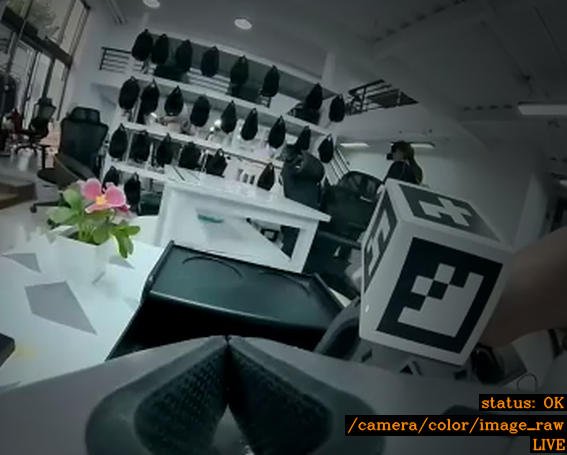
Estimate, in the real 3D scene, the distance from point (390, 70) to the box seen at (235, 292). They're about 3.67 metres apart.
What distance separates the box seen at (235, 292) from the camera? The camera is 0.28 metres from the box seen at (235, 292).
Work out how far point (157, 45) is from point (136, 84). Around 0.38 metres.
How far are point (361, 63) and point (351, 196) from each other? It's about 2.13 metres.
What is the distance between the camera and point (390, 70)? The camera is 2.87 metres from point (390, 70).
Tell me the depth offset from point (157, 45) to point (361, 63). About 1.24 metres further away.
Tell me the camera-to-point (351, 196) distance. Point (351, 196) sits about 1.70 metres away.
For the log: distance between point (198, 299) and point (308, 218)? I get 0.68 metres.
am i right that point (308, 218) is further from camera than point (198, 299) yes
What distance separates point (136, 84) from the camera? Looks like 1.47 metres.
